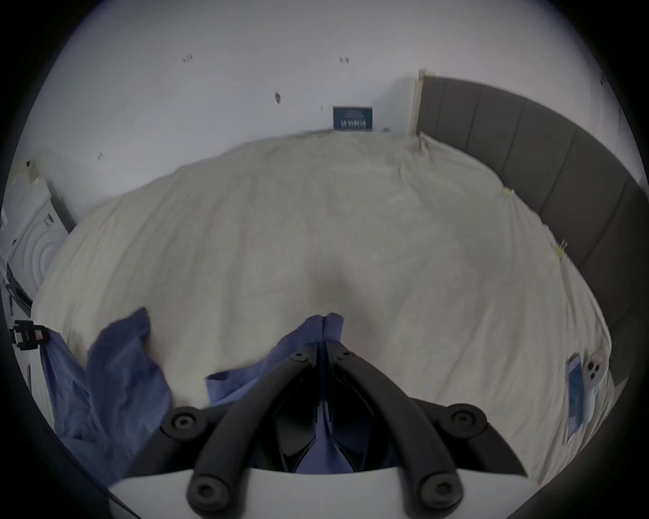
Estimate depth: the point at (156, 227). Give it in cm.
=> Somewhere near 31.4 cm.
If you measured from the camera, would the point at (262, 193) or the point at (461, 359) be closer?
=> The point at (461, 359) is closer.
distance camera the point at (406, 136)
Give it in cm.
=> 61.6 cm or so.
